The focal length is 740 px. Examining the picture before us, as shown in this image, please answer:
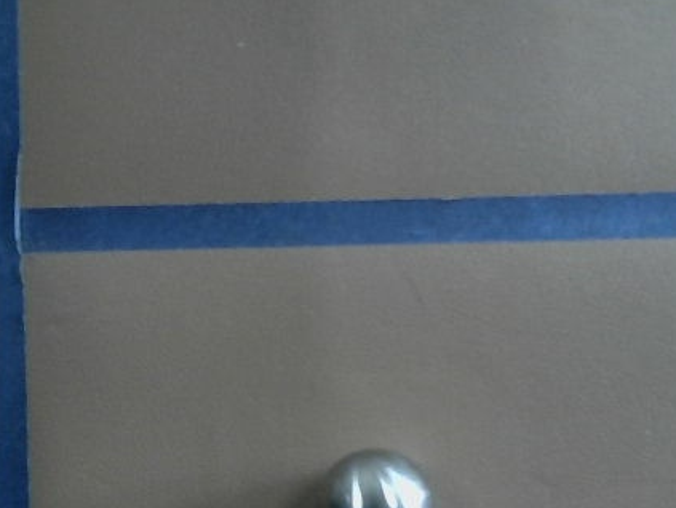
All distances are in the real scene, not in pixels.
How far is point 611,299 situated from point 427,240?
0.04m

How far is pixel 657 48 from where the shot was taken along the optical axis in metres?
0.16

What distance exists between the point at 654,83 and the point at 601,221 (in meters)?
0.03

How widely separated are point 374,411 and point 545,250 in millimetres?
51

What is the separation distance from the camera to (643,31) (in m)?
0.16

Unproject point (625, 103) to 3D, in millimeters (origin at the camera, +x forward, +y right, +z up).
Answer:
(161, 62, 33)

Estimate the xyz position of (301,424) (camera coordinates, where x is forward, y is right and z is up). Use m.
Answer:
(0.162, -0.008, -0.037)

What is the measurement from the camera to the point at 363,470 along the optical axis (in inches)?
6.21

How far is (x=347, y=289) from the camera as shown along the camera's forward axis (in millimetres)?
163

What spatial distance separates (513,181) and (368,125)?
0.03 m

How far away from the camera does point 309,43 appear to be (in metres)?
0.17

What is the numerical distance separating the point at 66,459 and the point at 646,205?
0.14 m

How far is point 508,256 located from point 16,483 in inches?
4.76

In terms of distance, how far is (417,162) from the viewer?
0.16 metres

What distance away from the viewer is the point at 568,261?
160 millimetres

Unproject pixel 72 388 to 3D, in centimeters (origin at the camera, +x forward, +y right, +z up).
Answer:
(16.7, -5.9, -3.0)

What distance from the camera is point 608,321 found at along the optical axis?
159 mm

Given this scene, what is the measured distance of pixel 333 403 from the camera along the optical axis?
0.530 ft
